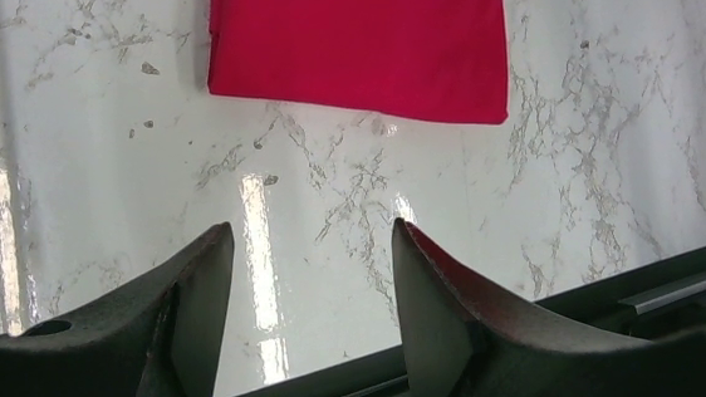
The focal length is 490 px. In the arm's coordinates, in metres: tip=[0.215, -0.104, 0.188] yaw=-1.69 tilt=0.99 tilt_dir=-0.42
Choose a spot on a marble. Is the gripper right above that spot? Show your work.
Marble: pixel (92, 153)
Where the gripper would land: (198, 213)
Error right in the picture ≈ -0.063 m
Error up in the picture ≈ 0.037 m
Picture right, in the arm's axes = (cos(yaw), sin(yaw)) = (cos(-1.69), sin(-1.69)) = (-0.119, -0.993)
Picture up, in the arm's axes = (-sin(yaw), cos(yaw)) = (0.993, -0.119)
Move = error right × picture right + error up × picture up = -0.063 × (-0.119, -0.993) + 0.037 × (0.993, -0.119) = (0.044, 0.058) m
Target = tip + move = (0.215, -0.104) + (0.044, 0.058) = (0.259, -0.046) m
Length of the move = √(0.044² + 0.058²) = 0.073 m
Lined up (within 0.02 m)? 0.073 ≥ 0.02, so no
